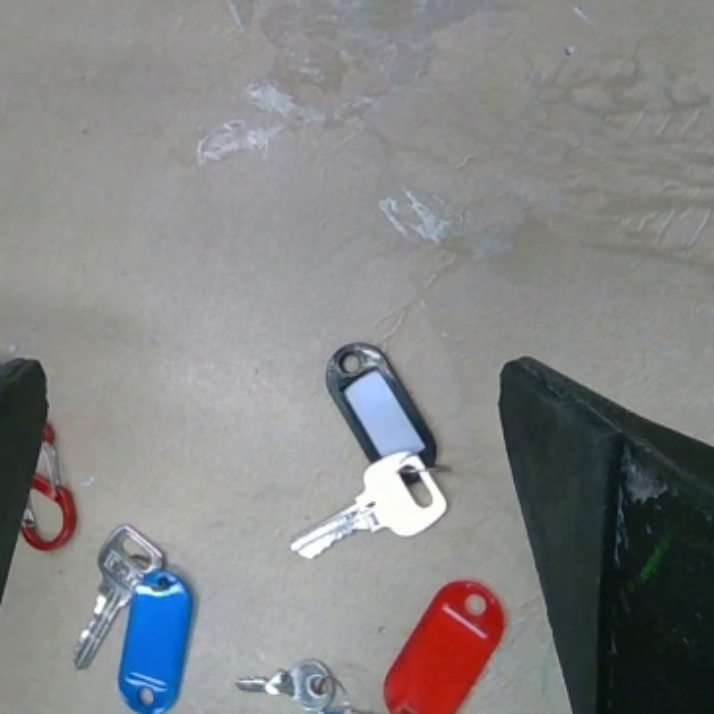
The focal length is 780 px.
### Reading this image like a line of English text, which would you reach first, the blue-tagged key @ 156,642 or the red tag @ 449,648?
the blue-tagged key

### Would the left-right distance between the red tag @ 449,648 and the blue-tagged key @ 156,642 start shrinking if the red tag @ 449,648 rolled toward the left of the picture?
yes

